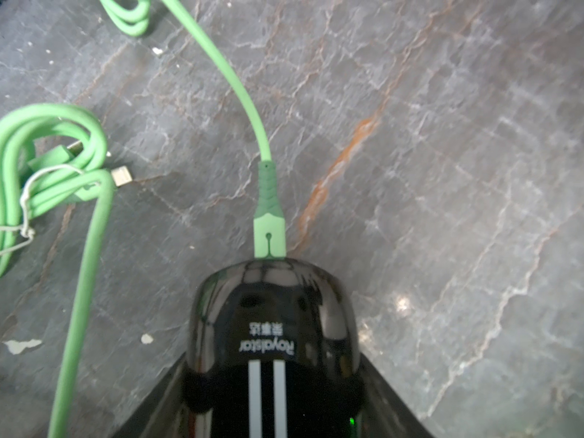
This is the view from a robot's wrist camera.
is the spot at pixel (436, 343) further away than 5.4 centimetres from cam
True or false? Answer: true
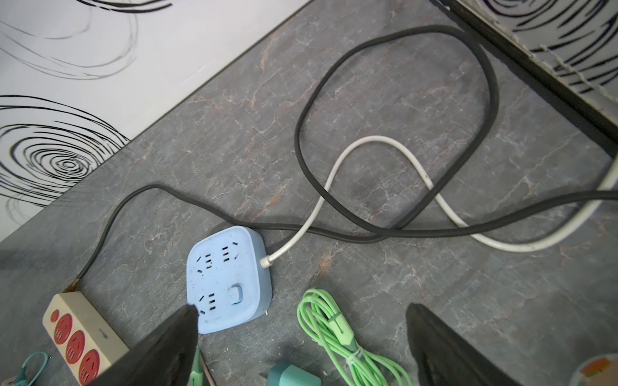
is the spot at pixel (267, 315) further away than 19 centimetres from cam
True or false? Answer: true
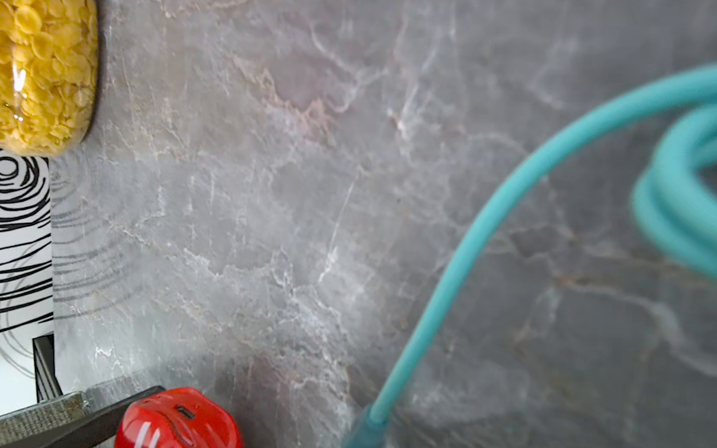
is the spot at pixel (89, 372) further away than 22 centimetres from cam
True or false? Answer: true
